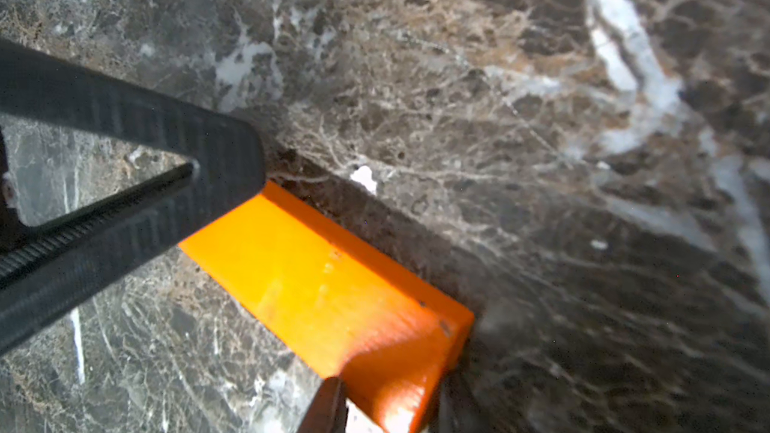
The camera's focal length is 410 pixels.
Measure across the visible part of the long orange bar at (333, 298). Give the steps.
True size ≈ 3.3 cm
Edge pixels: (290, 348), (376, 250)
Apparent size = √((376 − 290)² + (348 − 250)²) = 130 px
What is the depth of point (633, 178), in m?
0.084
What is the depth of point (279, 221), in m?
0.110
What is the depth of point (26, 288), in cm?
6.8
